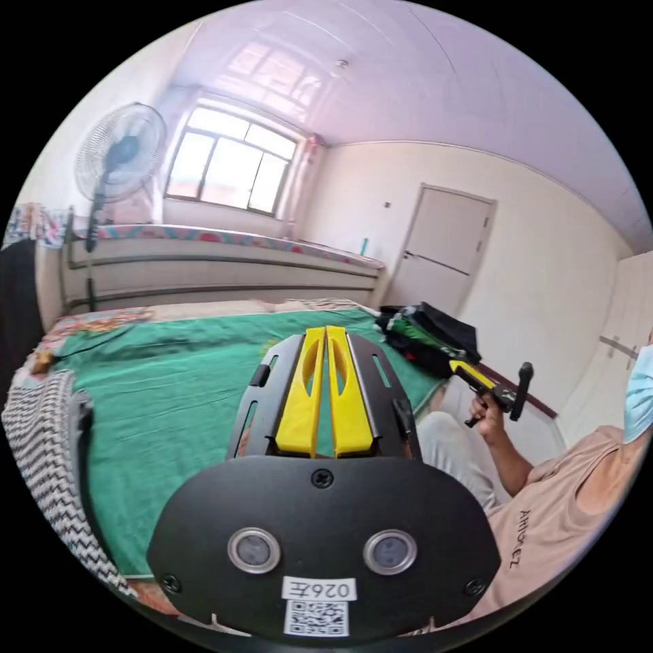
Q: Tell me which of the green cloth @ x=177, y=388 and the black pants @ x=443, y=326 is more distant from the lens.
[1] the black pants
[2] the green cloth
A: 1
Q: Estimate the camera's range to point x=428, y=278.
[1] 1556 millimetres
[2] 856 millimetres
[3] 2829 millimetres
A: 3
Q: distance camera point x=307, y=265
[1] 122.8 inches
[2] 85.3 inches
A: 2
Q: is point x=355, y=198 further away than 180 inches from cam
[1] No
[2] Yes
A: 1
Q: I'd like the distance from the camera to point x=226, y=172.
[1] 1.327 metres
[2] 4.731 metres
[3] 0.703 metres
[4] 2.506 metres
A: 4
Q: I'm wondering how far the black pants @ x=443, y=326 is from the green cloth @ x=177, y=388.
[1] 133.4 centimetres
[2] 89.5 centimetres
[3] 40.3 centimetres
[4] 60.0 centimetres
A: 1
